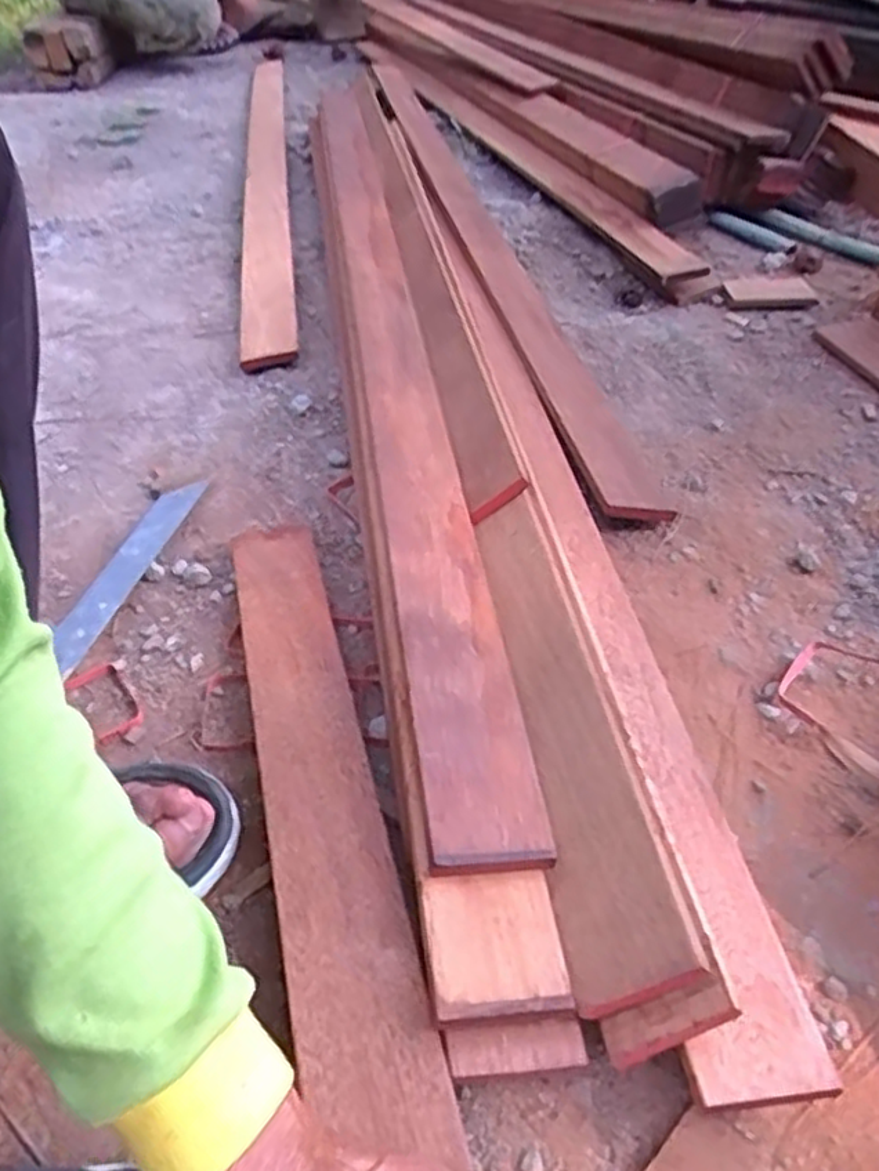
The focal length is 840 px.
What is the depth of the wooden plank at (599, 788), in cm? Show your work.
Edge pixels: (481, 518), (684, 1042)
True size ~ 33.5 cm
Size in pixels = sqrt((684 - 481)**2 + (1042 - 518)**2) = 562 px
Depth = focal length * true size / size in pixels = 840 * 33.5 / 562 = 50.1 cm
